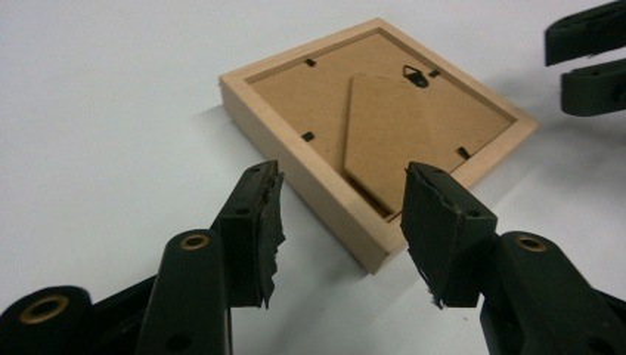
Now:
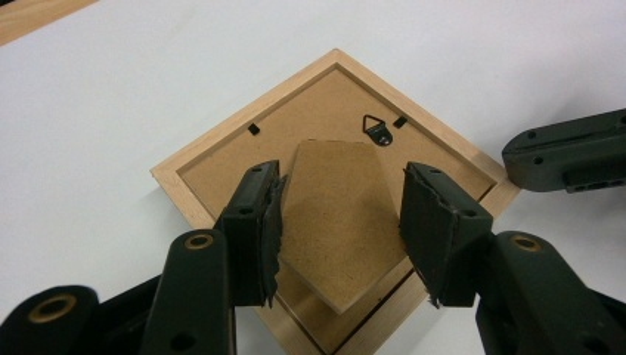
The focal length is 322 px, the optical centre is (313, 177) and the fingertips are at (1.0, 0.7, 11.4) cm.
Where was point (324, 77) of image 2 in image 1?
[368, 37]
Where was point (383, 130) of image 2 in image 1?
[420, 77]
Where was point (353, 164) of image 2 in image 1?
[398, 102]
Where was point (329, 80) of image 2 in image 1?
[373, 39]
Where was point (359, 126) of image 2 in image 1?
[400, 72]
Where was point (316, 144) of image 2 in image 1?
[367, 79]
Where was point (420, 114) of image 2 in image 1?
[451, 68]
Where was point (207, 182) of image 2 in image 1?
[270, 93]
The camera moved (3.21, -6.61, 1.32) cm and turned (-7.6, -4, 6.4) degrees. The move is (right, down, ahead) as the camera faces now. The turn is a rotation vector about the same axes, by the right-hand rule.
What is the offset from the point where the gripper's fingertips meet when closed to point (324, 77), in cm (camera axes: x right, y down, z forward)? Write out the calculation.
In image 1: (368, 37)
Lens distortion: small
Corrected for the turn = (368, 37) rotated by (7.6, 4, -6.4) degrees = (376, -27)
Disparity in y = -27 − 77 = -104 px
Pixels from centre = -27 − 177 = -204 px
Depth = (focal length × move down − pixels from centre × move ahead) ÷ disparity = (322 × (-6.61) − (-204) × 1.32) ÷ (-104) = (-2128.42 − (-269.28)) ÷ (-104) = -1859.14 ÷ (-104) = 17.9 cm
Right of the camera = (x − centre x) × depth ÷ focal length = (324 − 313) × 17.9 ÷ 322 = 0.6 cm
Down from the camera = (y − centre y) × depth ÷ focal length = (77 − 177) × 17.9 ÷ 322 = -5.6 cm
Offset = (right, down, depth) − fingertips = (0.6, -5.6, 17.9) − (1.0, 0.7, 11.4) = (-0.4, -6.3, 6.5) cm
Would the fingertips close on that exact spot? no
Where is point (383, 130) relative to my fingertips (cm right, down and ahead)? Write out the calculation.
In image 1: (420, 77)
Lens distortion: small
Corrected for the turn = (420, 77) rotated by (7.6, 4, -6.4) degrees = (437, 11)
Disparity in y = 11 − 130 = -119 px
Pixels from centre = 11 − 177 = -166 px
Depth = (focal length × move down − pixels from centre × move ahead) ÷ disparity = (322 × (-6.61) − (-166) × 1.32) ÷ (-119) = (-2128.42 − (-219.12)) ÷ (-119) = -1909.3 ÷ (-119) = 16.0 cm
Right of the camera = (x − centre x) × depth ÷ focal length = (383 − 313) × 16.0 ÷ 322 = 3.5 cm
Down from the camera = (y − centre y) × depth ÷ focal length = (130 − 177) × 16.0 ÷ 322 = -2.3 cm
Offset = (right, down, depth) − fingertips = (3.5, -2.3, 16.0) − (1.0, 0.7, 11.4) = (2.5, -3.0, 4.6) cm
Would the fingertips close on that exact spot? no
